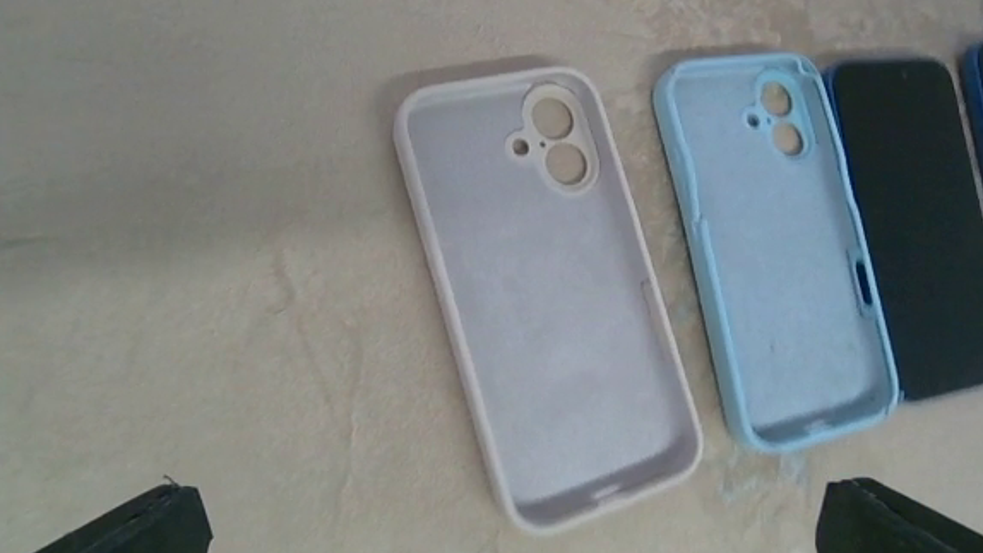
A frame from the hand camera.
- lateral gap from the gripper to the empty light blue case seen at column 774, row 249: Right by 104 mm
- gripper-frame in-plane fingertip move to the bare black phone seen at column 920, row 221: Right by 175 mm / down by 27 mm
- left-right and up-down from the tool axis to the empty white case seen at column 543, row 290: Right by 12 mm / down by 32 mm
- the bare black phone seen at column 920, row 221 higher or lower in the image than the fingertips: Higher
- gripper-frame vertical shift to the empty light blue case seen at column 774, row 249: Down by 30 mm
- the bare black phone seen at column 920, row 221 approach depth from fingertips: 197 mm
